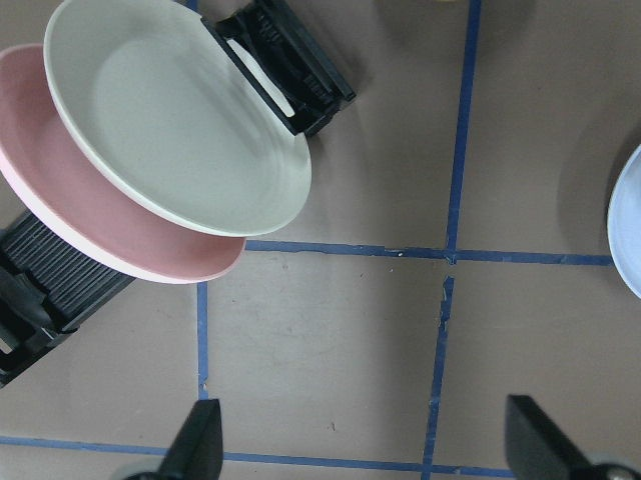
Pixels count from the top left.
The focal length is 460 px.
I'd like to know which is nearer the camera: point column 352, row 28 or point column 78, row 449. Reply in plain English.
Between point column 352, row 28 and point column 78, row 449, the one that comes first in depth is point column 352, row 28.
